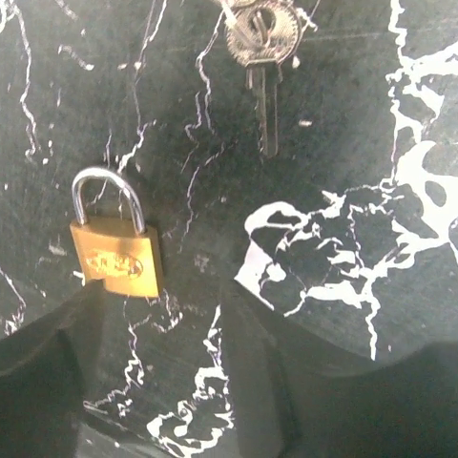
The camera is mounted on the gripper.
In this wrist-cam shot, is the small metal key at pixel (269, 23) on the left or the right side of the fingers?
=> Right.
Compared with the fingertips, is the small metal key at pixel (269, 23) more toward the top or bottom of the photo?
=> Top.
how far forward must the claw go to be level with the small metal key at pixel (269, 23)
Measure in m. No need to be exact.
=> ~0.03 meters.
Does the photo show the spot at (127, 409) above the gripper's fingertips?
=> No.
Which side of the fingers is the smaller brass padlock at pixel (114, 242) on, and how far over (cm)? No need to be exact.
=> 2 centimeters left.
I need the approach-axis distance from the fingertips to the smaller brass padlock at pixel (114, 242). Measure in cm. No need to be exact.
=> ~2 centimeters.
